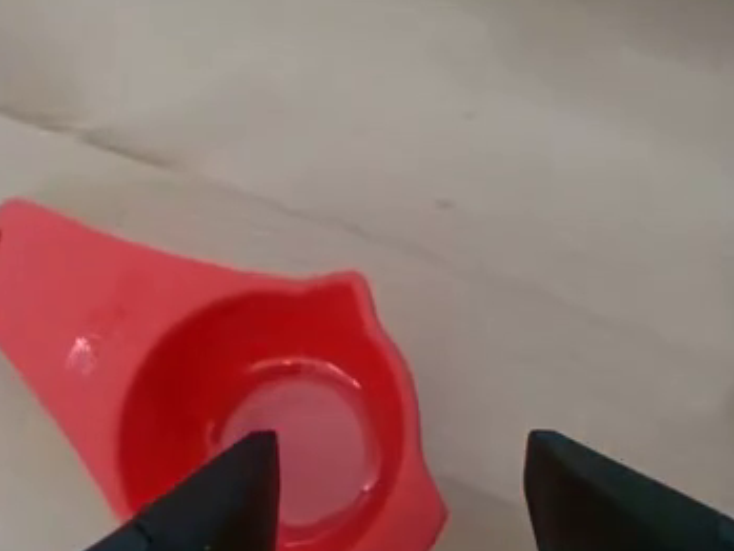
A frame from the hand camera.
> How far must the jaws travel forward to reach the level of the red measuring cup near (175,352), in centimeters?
4.3 cm.
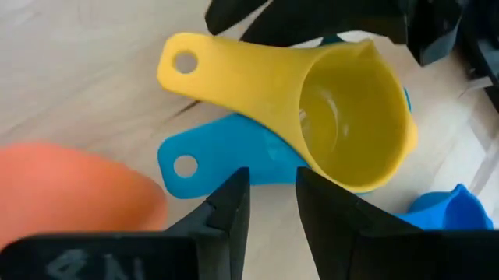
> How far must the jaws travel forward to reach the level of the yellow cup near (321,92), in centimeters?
7.9 cm.
